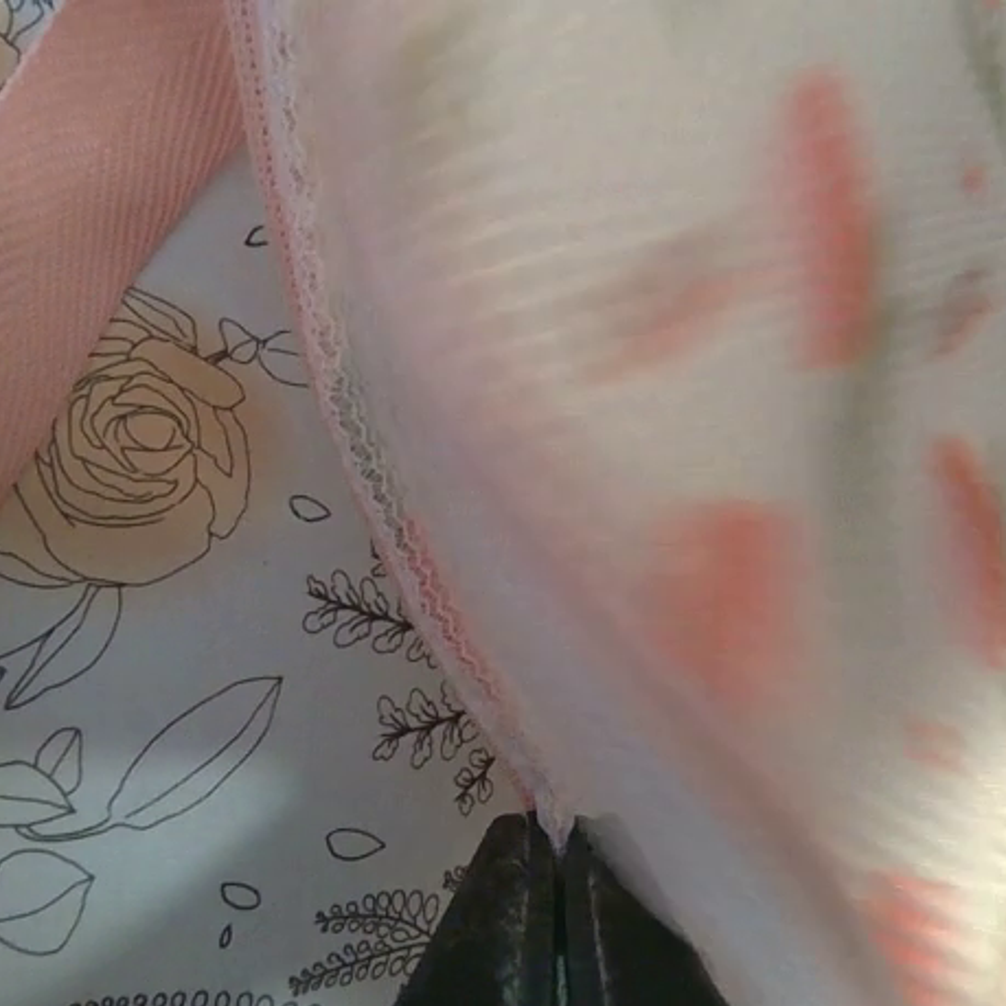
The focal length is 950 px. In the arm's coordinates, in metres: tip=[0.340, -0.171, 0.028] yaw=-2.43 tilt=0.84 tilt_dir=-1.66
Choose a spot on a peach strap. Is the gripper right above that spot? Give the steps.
Peach strap: at (112, 132)
Where the gripper would land: (448, 833)
Offset right in the picture ≈ -0.041 m
Offset up in the picture ≈ 0.072 m
Picture right, in the arm's axes = (cos(yaw), sin(yaw)) = (cos(-2.43), sin(-2.43)) = (-0.757, -0.653)
Picture up, in the arm's axes = (-sin(yaw), cos(yaw)) = (0.653, -0.757)
Move = offset right × picture right + offset up × picture up = -0.041 × (-0.757, -0.653) + 0.072 × (0.653, -0.757) = (0.078, -0.028) m
New position = tip + move = (0.340, -0.171) + (0.078, -0.028) = (0.418, -0.199) m
Distance to move = √(0.078² + (-0.028)²) = 0.083 m
Lined up (within 0.02 m)? 0.083 ≥ 0.02, so no
